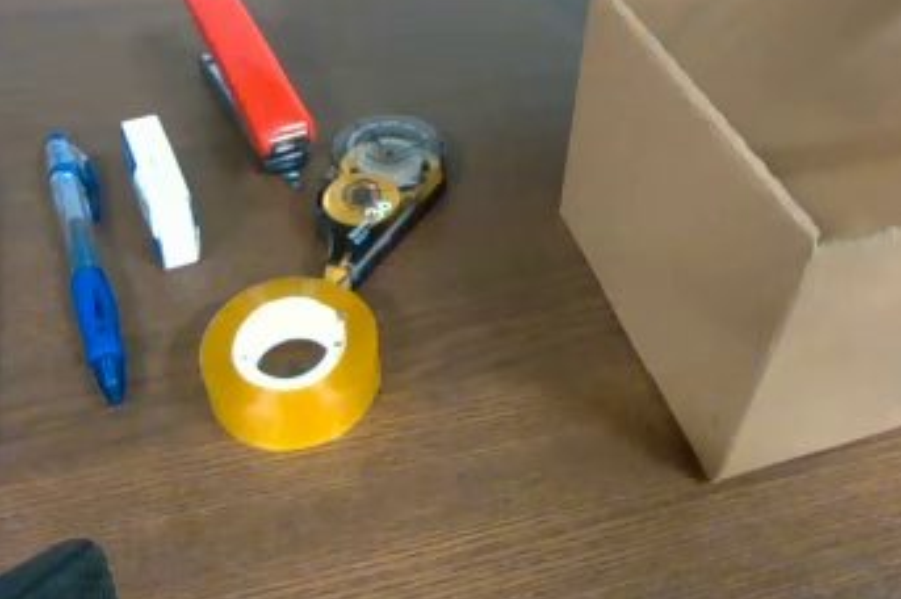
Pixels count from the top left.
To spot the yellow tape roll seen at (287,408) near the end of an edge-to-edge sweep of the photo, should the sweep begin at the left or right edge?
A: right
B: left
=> A
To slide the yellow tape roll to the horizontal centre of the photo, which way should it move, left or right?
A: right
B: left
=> A
